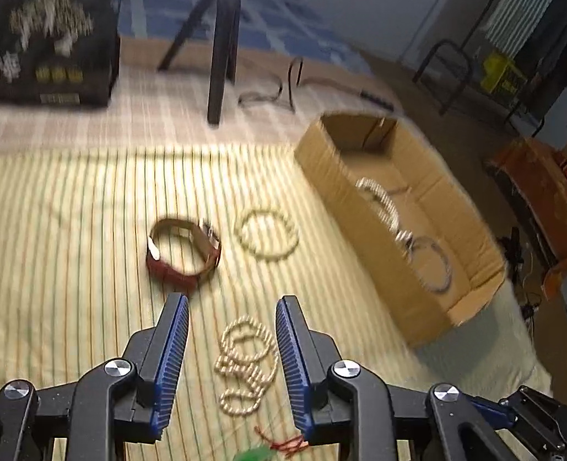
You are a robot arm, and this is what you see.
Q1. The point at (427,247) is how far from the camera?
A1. Approximately 392 millimetres

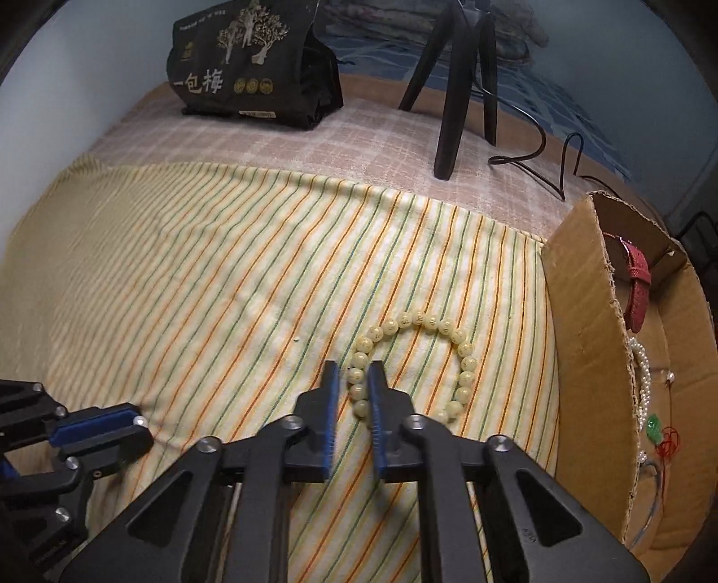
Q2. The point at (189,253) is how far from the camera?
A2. Approximately 147 millimetres

